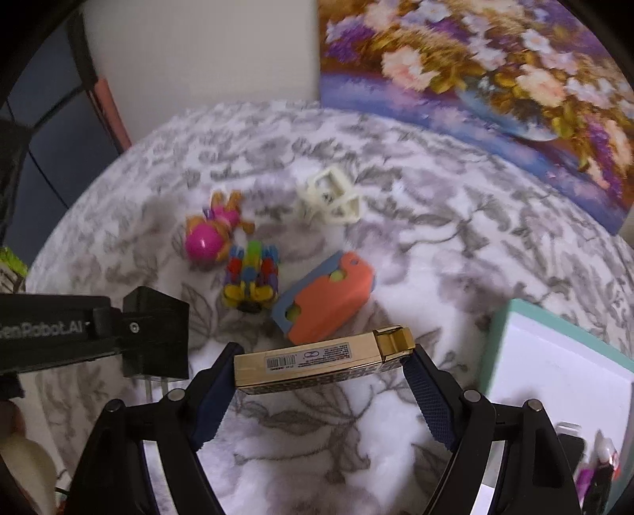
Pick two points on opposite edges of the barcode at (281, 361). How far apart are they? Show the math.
True size ≈ 1.2 cm
Edge pixels: (266, 364), (295, 359)
Apparent size = √((295 − 266)² + (364 − 359)²) = 29 px
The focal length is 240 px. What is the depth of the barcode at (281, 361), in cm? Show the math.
Distance = focal length × true size / apparent size = 240 × 1.2 / 29 = 9.9 cm
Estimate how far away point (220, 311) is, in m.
0.173
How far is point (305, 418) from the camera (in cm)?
13.1
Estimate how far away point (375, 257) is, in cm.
18.6
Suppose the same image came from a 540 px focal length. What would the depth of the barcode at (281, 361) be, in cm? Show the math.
Distance = focal length × true size / apparent size = 540 × 1.2 / 29 = 22.3 cm
